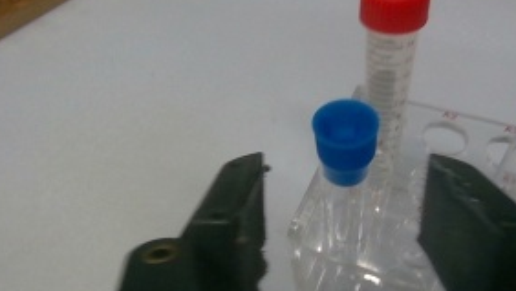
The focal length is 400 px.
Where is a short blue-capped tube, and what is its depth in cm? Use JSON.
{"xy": [344, 141], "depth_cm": 9.5}
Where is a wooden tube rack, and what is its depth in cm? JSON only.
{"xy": [19, 0], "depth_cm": 34.7}
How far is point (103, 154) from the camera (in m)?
0.25
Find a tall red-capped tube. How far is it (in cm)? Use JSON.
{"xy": [394, 28], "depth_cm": 11.8}
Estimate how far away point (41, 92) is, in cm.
29.0
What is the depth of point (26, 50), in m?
0.33
